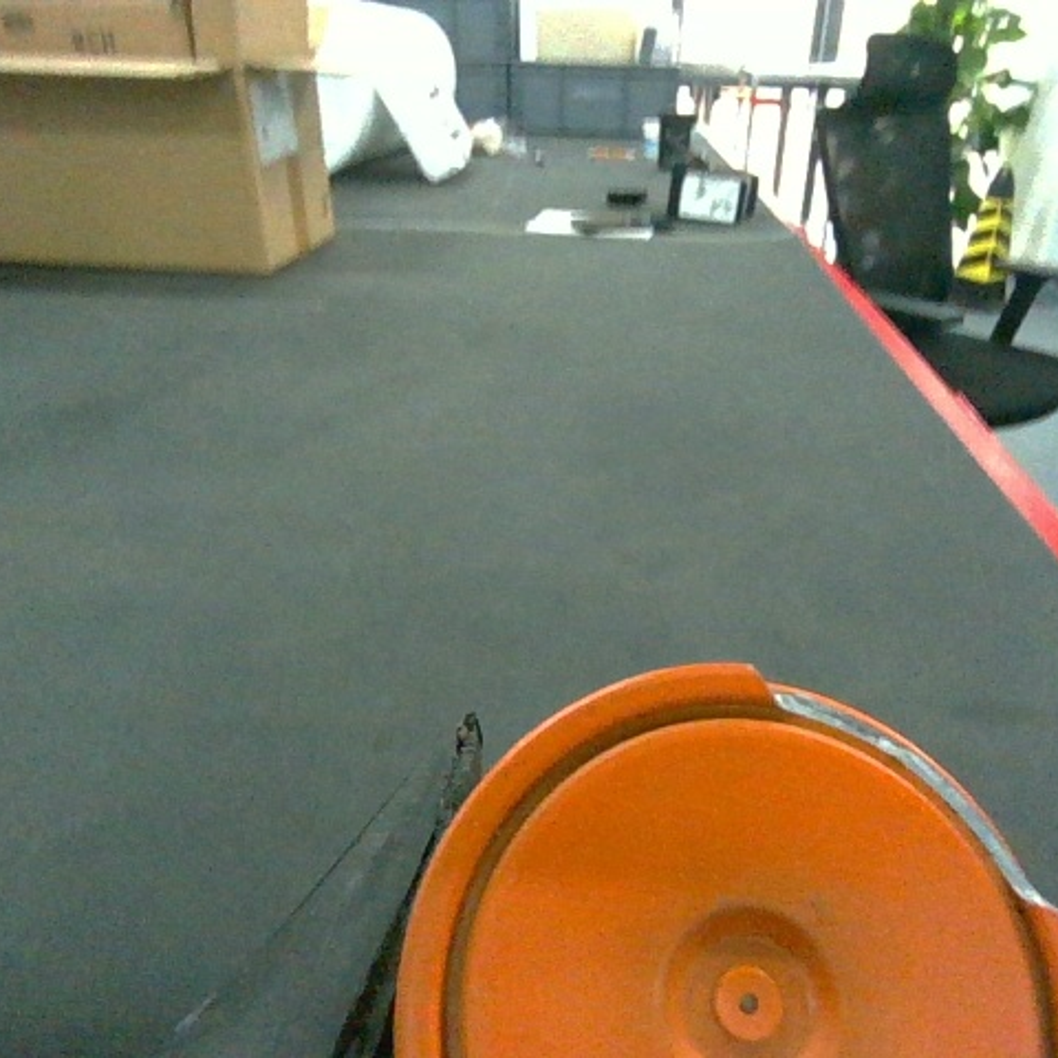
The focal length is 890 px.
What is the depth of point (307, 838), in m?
0.37
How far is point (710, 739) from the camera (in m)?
0.07
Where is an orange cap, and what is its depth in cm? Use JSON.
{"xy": [743, 884], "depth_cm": 6.5}
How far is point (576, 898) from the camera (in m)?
0.07
